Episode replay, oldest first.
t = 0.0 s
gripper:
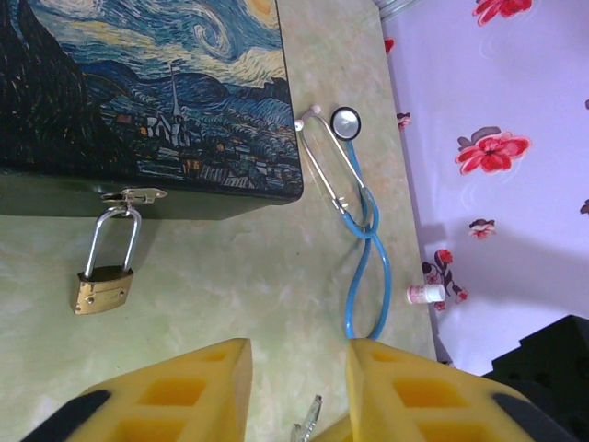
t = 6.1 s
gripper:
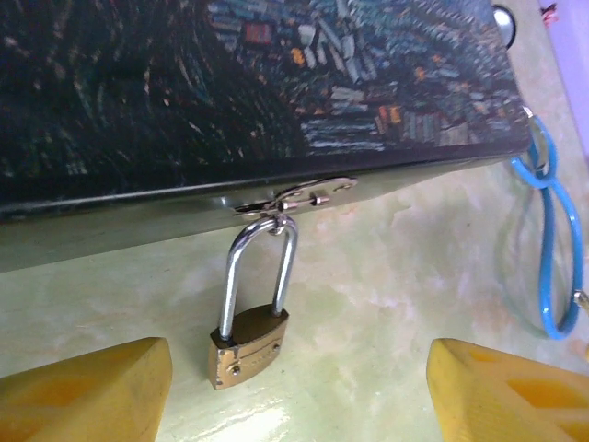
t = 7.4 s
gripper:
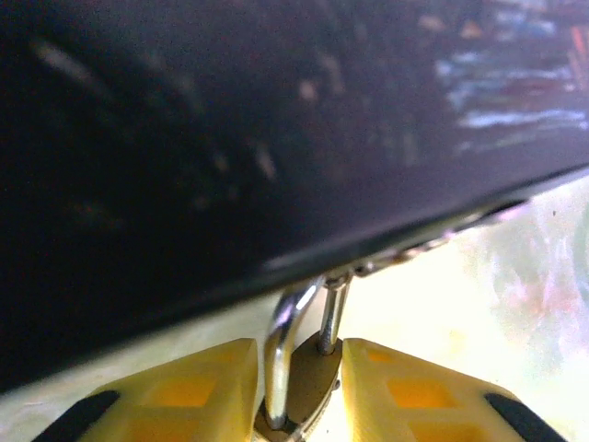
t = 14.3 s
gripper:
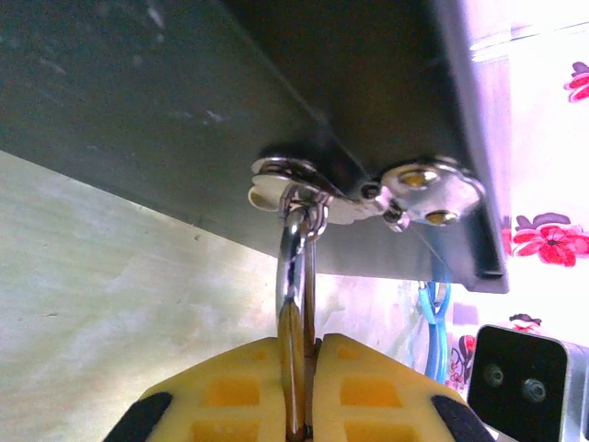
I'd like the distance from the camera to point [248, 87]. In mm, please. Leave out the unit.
44
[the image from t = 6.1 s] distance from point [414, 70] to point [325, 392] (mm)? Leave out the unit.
140
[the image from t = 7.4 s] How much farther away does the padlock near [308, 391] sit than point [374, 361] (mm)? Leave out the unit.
23
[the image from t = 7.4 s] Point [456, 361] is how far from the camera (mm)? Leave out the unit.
151
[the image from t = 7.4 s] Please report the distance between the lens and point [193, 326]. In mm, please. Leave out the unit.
98
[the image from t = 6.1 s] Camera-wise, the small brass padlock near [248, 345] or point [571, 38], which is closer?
small brass padlock near [248, 345]
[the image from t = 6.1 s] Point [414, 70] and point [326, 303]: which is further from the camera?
point [326, 303]
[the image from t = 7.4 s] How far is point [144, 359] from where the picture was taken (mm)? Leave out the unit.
91
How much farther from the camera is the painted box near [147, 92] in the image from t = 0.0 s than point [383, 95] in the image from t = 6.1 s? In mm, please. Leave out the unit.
86
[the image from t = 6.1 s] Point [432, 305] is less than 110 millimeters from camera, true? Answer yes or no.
No.
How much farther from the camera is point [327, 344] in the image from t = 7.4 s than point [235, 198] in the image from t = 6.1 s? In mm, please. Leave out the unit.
36
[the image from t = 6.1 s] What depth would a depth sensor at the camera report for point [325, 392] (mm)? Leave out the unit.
168
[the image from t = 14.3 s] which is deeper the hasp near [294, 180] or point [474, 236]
point [474, 236]
